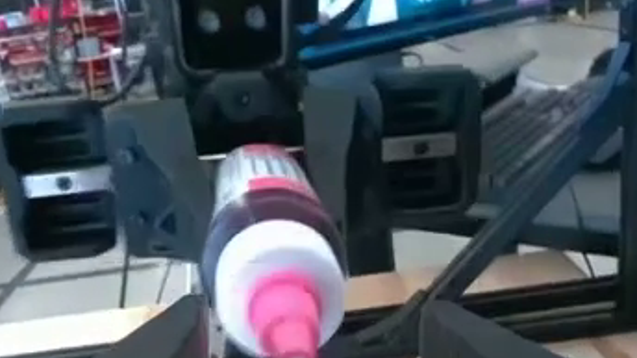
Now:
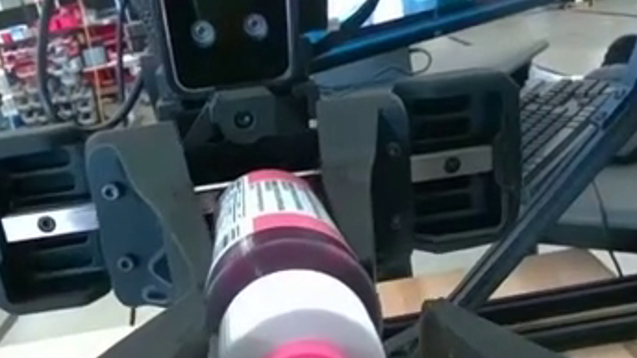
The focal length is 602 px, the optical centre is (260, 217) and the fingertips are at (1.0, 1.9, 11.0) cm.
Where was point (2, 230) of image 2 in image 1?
[24, 188]
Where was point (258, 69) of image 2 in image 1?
[255, 56]
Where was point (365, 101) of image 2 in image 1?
[346, 89]
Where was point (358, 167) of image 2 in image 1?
[336, 146]
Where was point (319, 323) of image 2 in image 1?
[297, 258]
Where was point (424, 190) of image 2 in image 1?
[396, 170]
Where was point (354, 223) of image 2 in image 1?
[331, 193]
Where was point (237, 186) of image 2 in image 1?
[234, 156]
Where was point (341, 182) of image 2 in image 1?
[321, 158]
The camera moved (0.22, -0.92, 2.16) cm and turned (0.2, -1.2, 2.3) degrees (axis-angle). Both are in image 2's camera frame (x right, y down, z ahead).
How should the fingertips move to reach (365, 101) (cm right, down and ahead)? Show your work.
In image 1: (346, 89)
Lens distortion: small
Without the rotation = (346, 89) rotated by (-0.2, 1.2, -2.3) degrees = (354, 87)
Parallax in y = 87 - 101 = -14 px
Pixels from centre = 87 - 217 = -130 px
Depth = (focal length * move down - pixels from centre * move ahead) / parallax = (602 * (-0.92) - (-130) * 2.16) / (-14) = (-553.84 - (-280.8)) / (-14) = -273.04 / (-14) = 19.5 cm
Right of the camera = (x - centre x) * depth / focal length = (365 - 260) * 19.5 / 602 = 3.4 cm
Down from the camera = (y - centre y) * depth / focal length = (101 - 217) * 19.5 / 602 = -3.8 cm
Offset = (right, down, depth) - fingertips = (3.4, -3.8, 19.5) - (1.0, 1.9, 11.0) = (2.4, -5.7, 8.5) cm
Between the fingers? no
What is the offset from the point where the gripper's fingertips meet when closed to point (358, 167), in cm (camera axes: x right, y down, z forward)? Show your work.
In image 1: (336, 146)
Lens distortion: small
Without the rotation = (336, 146) rotated by (-0.2, 1.2, -2.3) degrees = (346, 145)
Parallax in y = 145 - 167 = -22 px
Pixels from centre = 145 - 217 = -72 px
Depth = (focal length * move down - pixels from centre * move ahead) / parallax = (602 * (-0.92) - (-72) * 2.16) / (-22) = (-553.84 - (-155.52)) / (-22) = -398.32 / (-22) = 18.1 cm
Right of the camera = (x - centre x) * depth / focal length = (358 - 260) * 18.1 / 602 = 2.9 cm
Down from the camera = (y - centre y) * depth / focal length = (167 - 217) * 18.1 / 602 = -1.5 cm
Offset = (right, down, depth) - fingertips = (2.9, -1.5, 18.1) - (1.0, 1.9, 11.0) = (1.9, -3.4, 7.1) cm
Between the fingers? no
